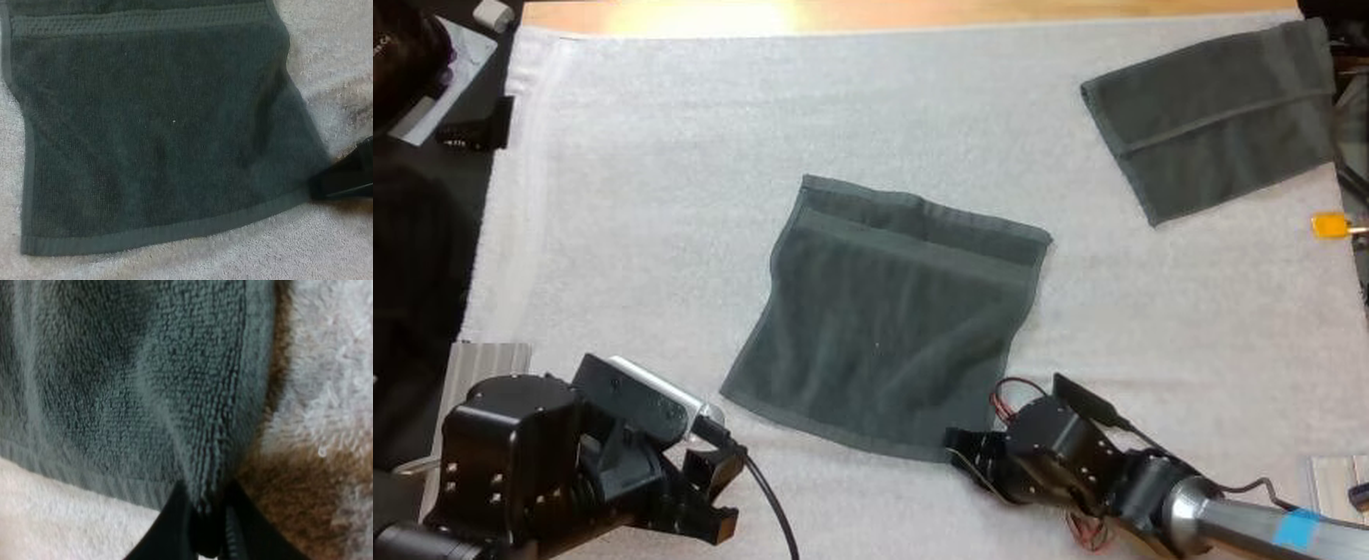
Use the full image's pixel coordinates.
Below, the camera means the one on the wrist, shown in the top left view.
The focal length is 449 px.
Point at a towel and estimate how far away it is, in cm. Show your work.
Position in the image: (156, 120)
Edge pixels: (24, 121), (298, 92)
Size in pixels = sqrt((298 - 24)**2 + (121 - 92)**2) = 276 px
Real size ~ 25.1 cm
Distance = focal length * real size / size in pixels = 449 * 25.1 / 276 = 40.8 cm
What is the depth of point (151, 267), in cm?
35.8
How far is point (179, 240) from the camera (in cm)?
37.0
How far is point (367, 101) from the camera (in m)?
0.451
